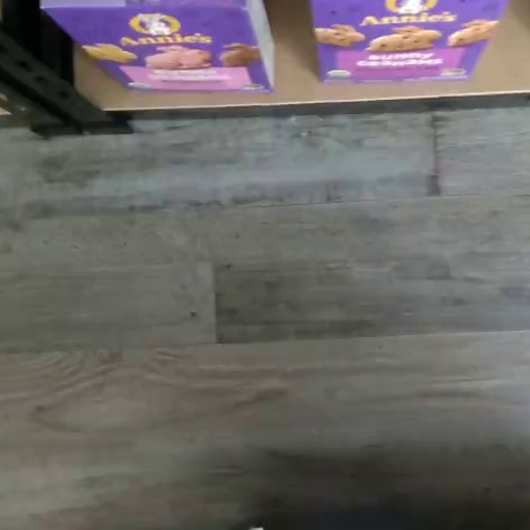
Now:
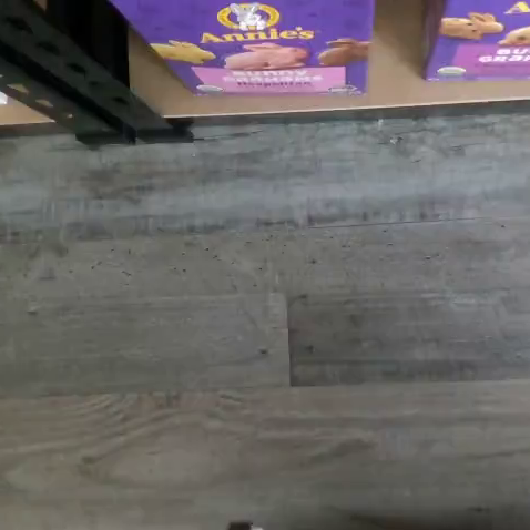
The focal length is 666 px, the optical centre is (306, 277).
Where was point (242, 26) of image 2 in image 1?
[151, 31]
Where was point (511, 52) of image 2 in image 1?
[380, 58]
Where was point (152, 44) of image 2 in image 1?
[84, 47]
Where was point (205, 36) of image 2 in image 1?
[124, 39]
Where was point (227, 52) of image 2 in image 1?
[146, 53]
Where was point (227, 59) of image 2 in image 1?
[147, 59]
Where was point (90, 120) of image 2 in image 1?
[41, 113]
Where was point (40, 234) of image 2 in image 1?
[0, 213]
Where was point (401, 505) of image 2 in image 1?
[310, 443]
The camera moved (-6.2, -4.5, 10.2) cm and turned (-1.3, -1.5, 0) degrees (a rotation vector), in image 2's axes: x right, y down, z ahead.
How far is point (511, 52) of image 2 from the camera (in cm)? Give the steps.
In image 1: (380, 58)
Lens distortion: small
With the camera's turn undone = (380, 58) rotated by (1.3, 1.5, 0) degrees = (398, 40)
Parallax in x = 398 − 511 = -113 px
Pixels from centre = 398 − 306 = 92 px
Depth = (focal length × move right − pixels from centre × move ahead) ÷ parallax = (666 × (-6.2) − 92 × 10.2) ÷ (-113) = (-4129.2 − 938.4) ÷ (-113) = -5067.6 ÷ (-113) = 44.8 cm
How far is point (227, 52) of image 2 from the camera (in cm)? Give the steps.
In image 1: (146, 53)
Lens distortion: small
With the camera's turn undone = (146, 53) rotated by (1.3, 1.5, 0) degrees = (163, 37)
Parallax in x = 163 − 227 = -64 px
Pixels from centre = 163 − 306 = -143 px
Depth = (focal length × move right − pixels from centre × move ahead) ÷ parallax = (666 × (-6.2) − (-143) × 10.2) ÷ (-64) = (-4129.2 − (-1458.6)) ÷ (-64) = -2670.6 ÷ (-64) = 41.7 cm
